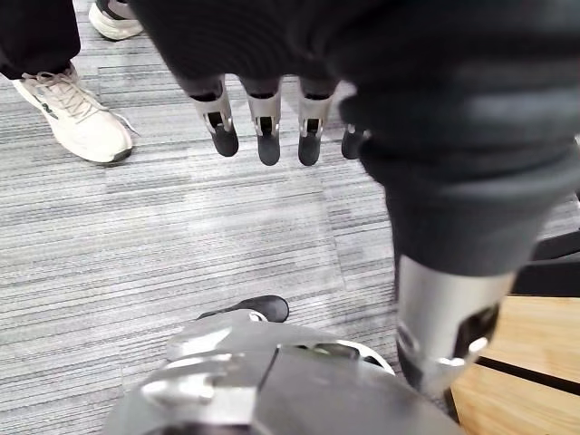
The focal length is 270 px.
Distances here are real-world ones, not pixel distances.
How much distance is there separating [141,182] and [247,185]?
210 mm

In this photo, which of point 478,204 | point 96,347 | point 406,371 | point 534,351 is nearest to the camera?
point 478,204

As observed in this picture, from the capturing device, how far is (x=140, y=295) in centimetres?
50.5

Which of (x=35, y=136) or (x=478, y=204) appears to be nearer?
(x=478, y=204)

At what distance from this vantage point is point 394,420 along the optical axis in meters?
0.094

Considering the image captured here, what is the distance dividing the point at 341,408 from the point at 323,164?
1.890 ft

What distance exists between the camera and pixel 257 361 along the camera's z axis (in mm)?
130

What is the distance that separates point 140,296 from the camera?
0.504 m

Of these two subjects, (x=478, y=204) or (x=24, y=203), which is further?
(x=24, y=203)

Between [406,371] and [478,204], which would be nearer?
[478,204]

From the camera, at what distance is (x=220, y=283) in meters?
0.530

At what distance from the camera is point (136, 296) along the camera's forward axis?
0.503 meters

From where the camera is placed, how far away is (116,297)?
0.498 meters

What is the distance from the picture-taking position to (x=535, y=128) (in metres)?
0.044

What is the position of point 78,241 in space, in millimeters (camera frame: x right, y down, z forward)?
(-410, 30, 510)

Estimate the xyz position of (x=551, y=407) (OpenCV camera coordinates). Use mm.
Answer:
(292, 210, 309)

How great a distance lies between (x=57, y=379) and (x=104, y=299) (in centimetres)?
14.2

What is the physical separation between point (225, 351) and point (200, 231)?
425 mm

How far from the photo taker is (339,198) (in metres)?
0.617

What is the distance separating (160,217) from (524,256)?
22.85 inches

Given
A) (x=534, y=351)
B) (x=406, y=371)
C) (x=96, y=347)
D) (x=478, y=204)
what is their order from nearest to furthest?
(x=478, y=204) < (x=406, y=371) < (x=534, y=351) < (x=96, y=347)

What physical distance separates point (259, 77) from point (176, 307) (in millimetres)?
517

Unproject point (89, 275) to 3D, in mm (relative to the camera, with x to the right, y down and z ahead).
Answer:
(-382, 92, 499)
